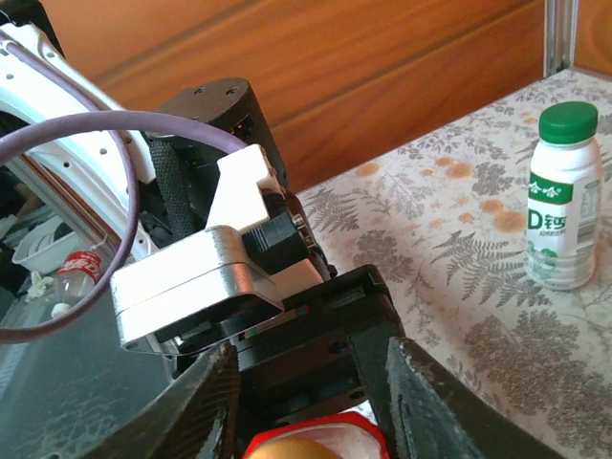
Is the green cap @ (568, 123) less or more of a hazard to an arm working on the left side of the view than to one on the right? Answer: less
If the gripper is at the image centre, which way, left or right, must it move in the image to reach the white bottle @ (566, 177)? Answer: right
